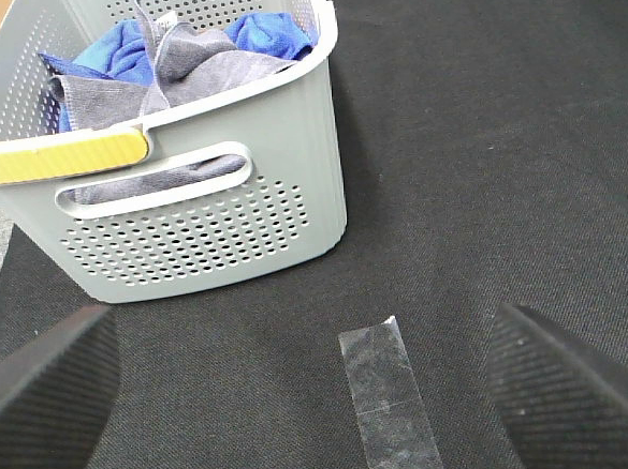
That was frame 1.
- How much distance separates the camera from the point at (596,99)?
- The camera sees the point at (596,99) at a depth of 50.4 centimetres.
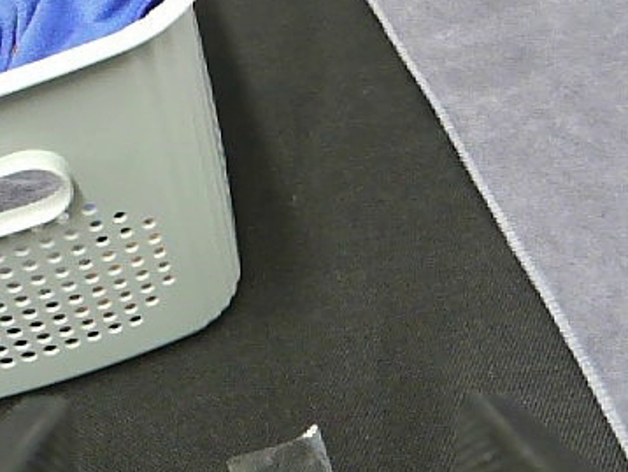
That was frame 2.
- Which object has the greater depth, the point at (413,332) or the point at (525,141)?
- Between the point at (525,141) and the point at (413,332), the one that lies farther from the camera is the point at (525,141).
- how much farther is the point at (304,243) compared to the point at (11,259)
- Compared with the point at (11,259), the point at (304,243) is farther from the lens by 12.9 centimetres.
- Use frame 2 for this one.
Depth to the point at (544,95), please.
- Looking through the camera, the point at (544,95) is about 53.1 centimetres away.
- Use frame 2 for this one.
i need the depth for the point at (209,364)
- The z-distance from the camera to the point at (209,364) is 42.5 centimetres.
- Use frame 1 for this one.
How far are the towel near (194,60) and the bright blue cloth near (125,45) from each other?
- The distance separating the towel near (194,60) and the bright blue cloth near (125,45) is roughly 14.3 centimetres.
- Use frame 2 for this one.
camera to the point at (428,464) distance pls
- The estimated depth of the point at (428,464) from the camera is 38.4 centimetres.
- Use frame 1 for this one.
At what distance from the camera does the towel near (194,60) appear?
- The towel near (194,60) appears at a camera distance of 44.7 centimetres.
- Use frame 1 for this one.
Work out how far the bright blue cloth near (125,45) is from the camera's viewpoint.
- The distance from the camera to the bright blue cloth near (125,45) is 54.4 centimetres.
